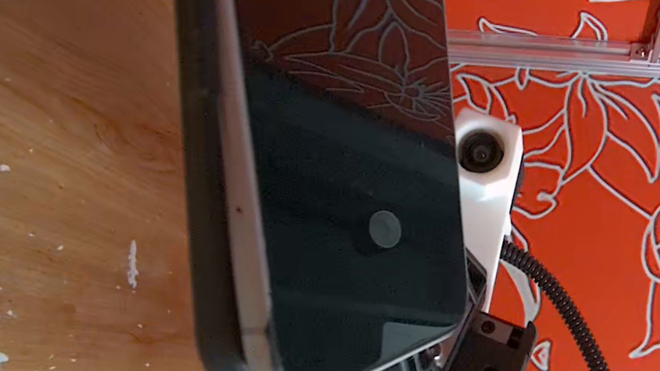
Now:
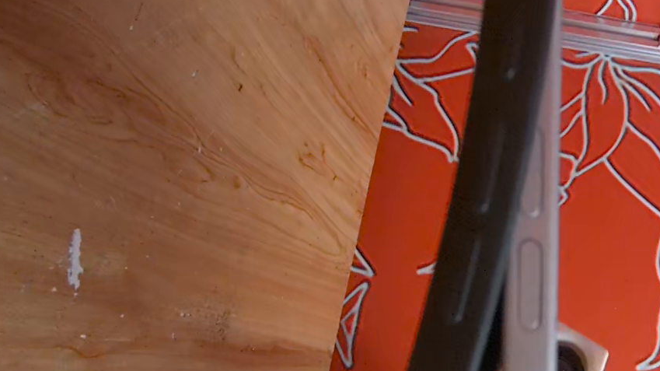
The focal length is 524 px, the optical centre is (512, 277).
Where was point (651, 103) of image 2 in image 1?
[628, 112]
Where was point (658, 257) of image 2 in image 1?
[643, 252]
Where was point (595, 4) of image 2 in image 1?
[568, 28]
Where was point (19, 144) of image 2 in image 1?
[91, 176]
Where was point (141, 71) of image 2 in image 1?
[176, 117]
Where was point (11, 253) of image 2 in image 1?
[87, 257]
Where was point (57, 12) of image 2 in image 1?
[115, 77]
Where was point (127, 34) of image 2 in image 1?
[165, 89]
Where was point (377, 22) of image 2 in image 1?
hidden
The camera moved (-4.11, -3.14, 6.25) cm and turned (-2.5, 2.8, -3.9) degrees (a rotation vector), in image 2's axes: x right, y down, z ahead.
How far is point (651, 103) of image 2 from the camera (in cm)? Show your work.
In image 1: (628, 112)
Lens distortion: small, but non-square pixels can throw off triangulation
Depth by eye ≈ 74.5 cm
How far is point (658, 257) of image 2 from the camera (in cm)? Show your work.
In image 1: (643, 252)
Lens distortion: small
With the camera's turn undone = (643, 252) rotated by (2.5, -2.8, 3.9) degrees = (619, 237)
Disparity in x = 619 − 658 = -39 px
Pixels from centre = 619 − 512 = 107 px
Depth = (focal length × move right − pixels from centre × move ahead) / disparity = (524 × (-4.11) − 107 × 6.25) / (-39) = (-2153.64 − 668.75) / (-39) = -2822.39 / (-39) = 72.4 cm
